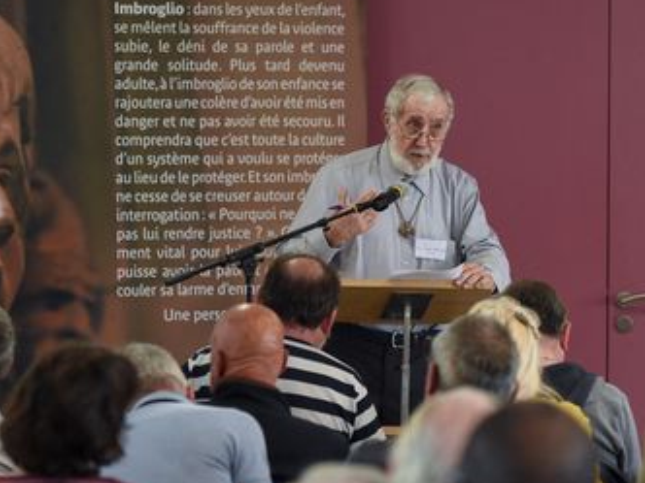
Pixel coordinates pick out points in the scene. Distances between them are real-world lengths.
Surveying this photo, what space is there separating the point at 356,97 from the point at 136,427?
5.02 m

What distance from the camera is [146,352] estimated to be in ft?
21.8

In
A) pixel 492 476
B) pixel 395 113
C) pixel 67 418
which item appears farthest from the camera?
pixel 395 113

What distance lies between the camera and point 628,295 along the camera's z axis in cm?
1144

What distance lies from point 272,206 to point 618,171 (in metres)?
1.45

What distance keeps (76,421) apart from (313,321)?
2750mm

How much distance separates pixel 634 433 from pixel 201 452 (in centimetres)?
174

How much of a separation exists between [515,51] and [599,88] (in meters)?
0.36

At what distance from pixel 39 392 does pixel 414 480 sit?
3.93 feet

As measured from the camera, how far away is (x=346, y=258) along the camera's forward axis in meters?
10.0

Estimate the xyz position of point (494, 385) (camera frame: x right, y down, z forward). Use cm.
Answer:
(35, 29, 593)

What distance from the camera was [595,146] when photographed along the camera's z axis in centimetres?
1150

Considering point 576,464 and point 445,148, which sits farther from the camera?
point 445,148

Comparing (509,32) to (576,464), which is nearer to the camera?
(576,464)

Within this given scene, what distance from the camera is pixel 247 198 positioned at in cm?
1101

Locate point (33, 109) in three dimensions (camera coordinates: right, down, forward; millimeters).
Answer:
(-1077, -493, 10894)

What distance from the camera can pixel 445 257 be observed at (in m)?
10.0

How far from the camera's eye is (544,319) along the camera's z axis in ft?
25.5

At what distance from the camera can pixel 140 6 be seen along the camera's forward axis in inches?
430

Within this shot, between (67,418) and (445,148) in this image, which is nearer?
(67,418)

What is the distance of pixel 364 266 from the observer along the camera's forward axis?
10.1m

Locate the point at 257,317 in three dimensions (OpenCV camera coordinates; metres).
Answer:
(-0.15, 0.18, 6.80)

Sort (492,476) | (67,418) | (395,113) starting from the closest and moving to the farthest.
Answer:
(492,476)
(67,418)
(395,113)
